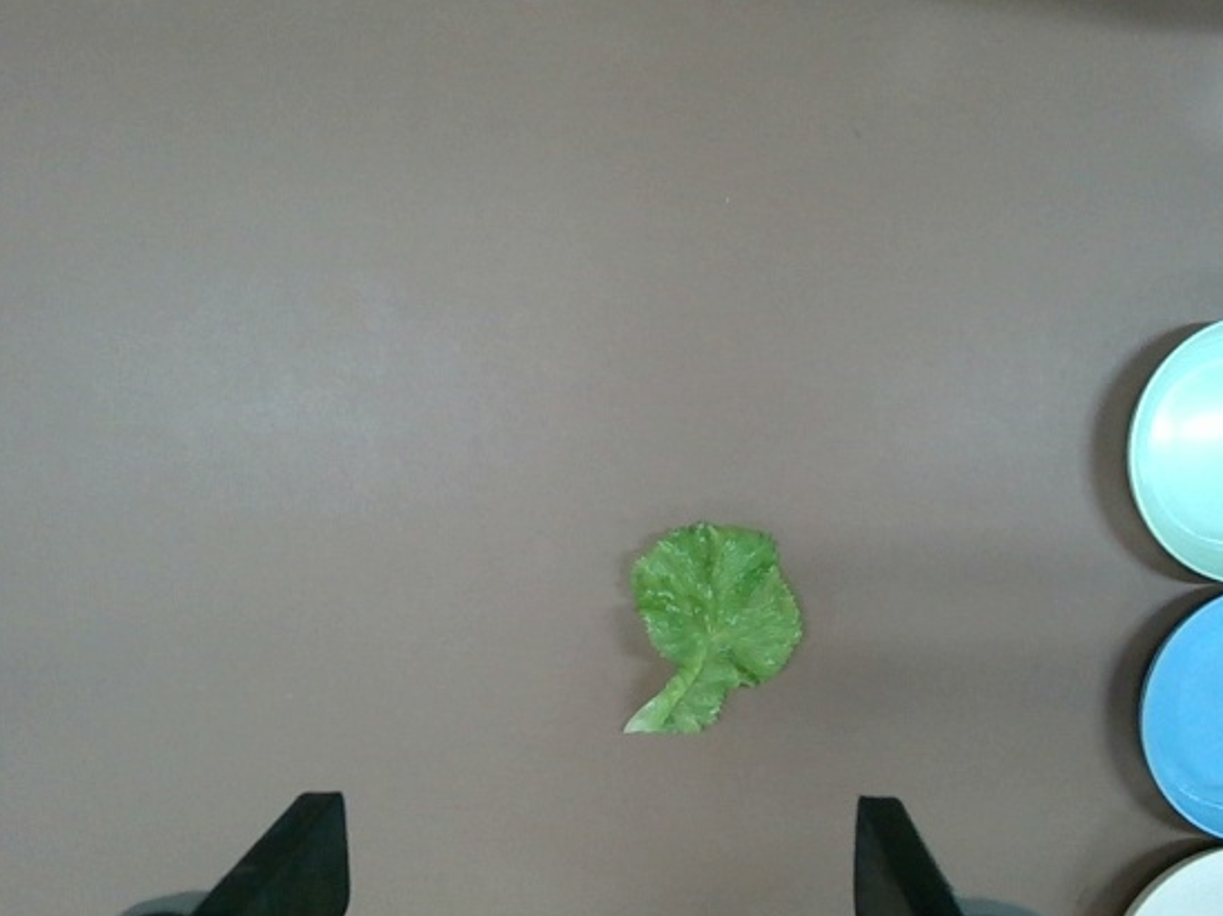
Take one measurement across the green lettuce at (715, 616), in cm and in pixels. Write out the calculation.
Real span ≈ 14.2 cm
Endpoints: (712, 723), (718, 527)
Apparent span = √((718 - 712)² + (723 - 527)²) = 196 px
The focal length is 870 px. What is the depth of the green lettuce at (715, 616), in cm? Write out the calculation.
Depth = focal length × real span / apparent span = 870 × 14.2 / 196 = 63.0 cm
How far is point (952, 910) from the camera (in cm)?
11.6
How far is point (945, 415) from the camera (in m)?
0.64
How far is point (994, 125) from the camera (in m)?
0.63
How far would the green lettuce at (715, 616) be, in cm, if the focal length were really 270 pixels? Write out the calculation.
Depth = focal length × real span / apparent span = 270 × 14.2 / 196 = 19.6 cm
